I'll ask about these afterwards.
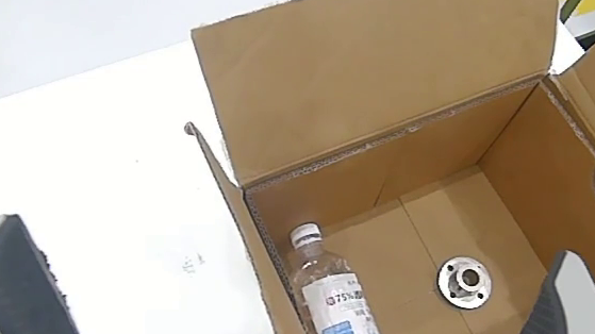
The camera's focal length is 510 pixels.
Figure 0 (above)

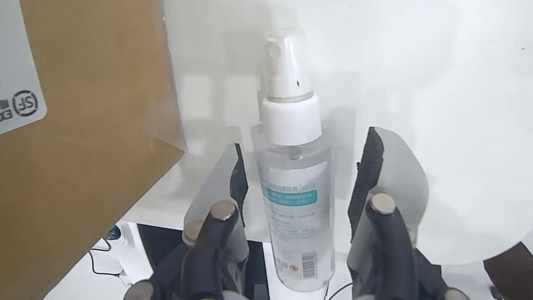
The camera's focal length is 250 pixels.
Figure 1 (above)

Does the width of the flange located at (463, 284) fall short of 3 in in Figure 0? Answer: Yes.
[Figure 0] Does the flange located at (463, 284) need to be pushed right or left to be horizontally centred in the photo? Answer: left
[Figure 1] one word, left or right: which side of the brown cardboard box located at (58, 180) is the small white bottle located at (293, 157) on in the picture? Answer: right
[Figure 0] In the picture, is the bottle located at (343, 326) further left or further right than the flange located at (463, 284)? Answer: left
